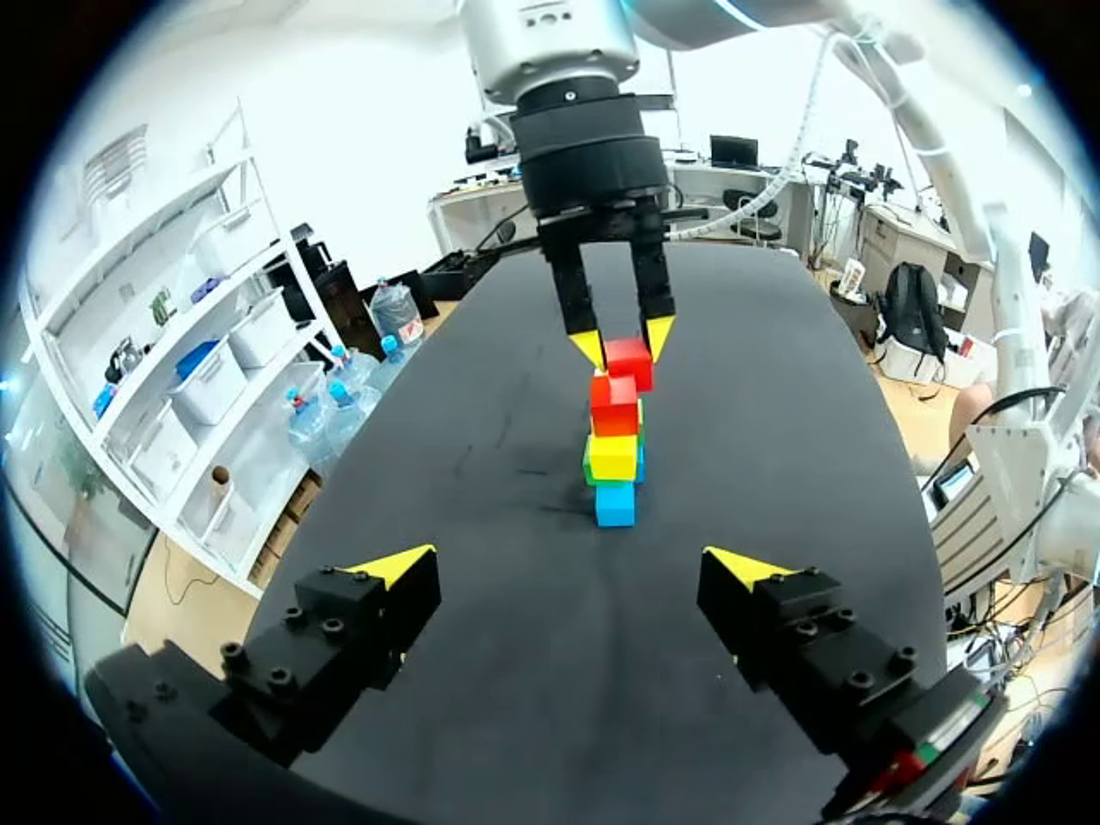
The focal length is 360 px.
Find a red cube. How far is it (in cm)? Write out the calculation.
Location: (628, 353)
Endpoints: (607, 368), (651, 363)
Size in pixels = sqrt((651 - 607)**2 + (368 - 363)**2) = 44 px
Actual size ~ 3.2 cm
Distance = focal length * actual size / size in pixels = 360 * 3.2 / 44 = 26.2 cm
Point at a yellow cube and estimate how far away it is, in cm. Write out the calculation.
Location: (612, 454)
Endpoints: (590, 458), (636, 458)
Size in pixels = 636 - 590 = 46 px
Actual size ~ 3.1 cm
Distance = focal length * actual size / size in pixels = 360 * 3.1 / 46 = 24.3 cm
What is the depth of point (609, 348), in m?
0.26
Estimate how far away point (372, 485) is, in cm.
36.1
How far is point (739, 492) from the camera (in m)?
0.29
